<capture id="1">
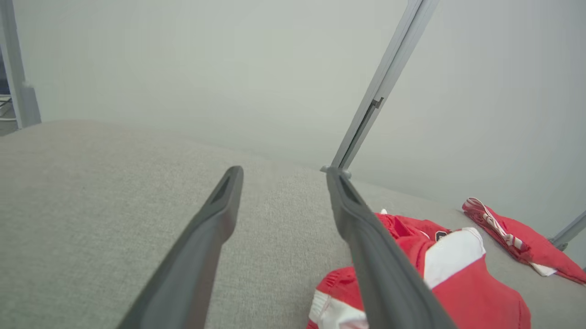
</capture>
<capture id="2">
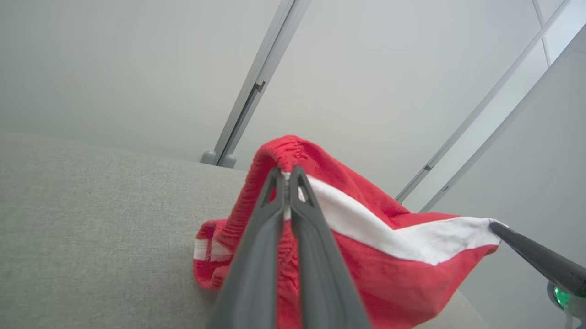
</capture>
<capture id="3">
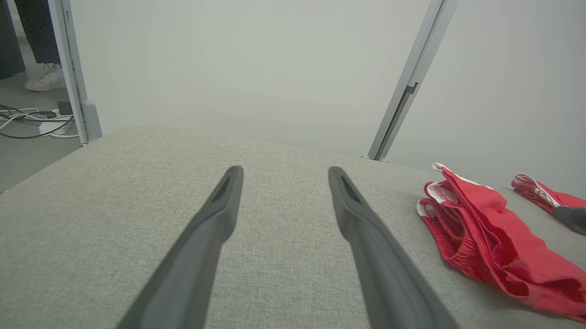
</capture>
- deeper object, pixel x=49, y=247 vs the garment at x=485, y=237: garment at x=485, y=237
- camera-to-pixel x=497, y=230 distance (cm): 22.7
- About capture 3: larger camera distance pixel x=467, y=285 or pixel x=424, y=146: pixel x=424, y=146
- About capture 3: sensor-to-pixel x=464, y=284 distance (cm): 23.0
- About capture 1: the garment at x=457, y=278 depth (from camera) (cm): 21.0
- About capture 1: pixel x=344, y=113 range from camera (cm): 69.1
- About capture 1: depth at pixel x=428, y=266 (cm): 20.5
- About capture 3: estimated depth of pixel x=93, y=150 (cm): 34.1
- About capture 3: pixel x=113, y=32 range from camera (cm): 65.1
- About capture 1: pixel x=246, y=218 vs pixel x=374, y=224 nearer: pixel x=374, y=224
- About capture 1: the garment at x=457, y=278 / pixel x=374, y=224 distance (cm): 21.4
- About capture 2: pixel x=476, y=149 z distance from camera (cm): 111.4
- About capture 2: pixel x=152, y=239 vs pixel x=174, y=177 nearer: pixel x=152, y=239
